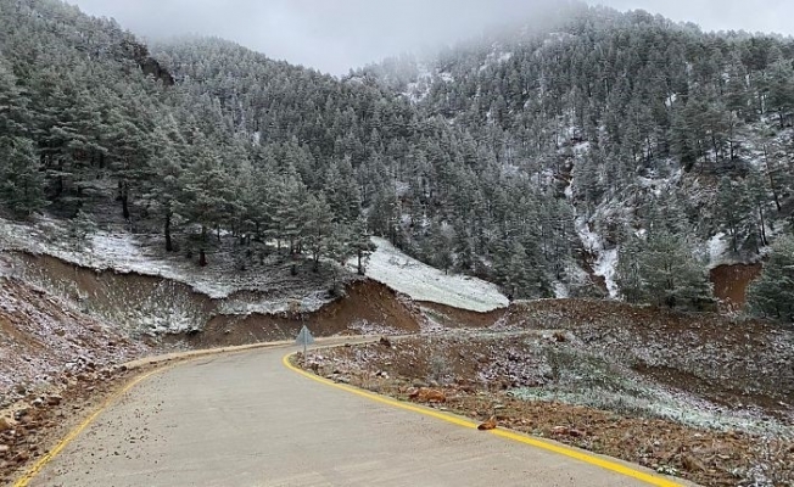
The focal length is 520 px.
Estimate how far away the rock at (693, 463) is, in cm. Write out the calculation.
Edges: (682, 465), (704, 465)
Actual span ≈ 22.1 cm
Span in the image = 704 − 682 = 22 px
Distance from the camera = focal length × actual span / span in the image = 520 × 22.1 / 22 = 522.4 cm
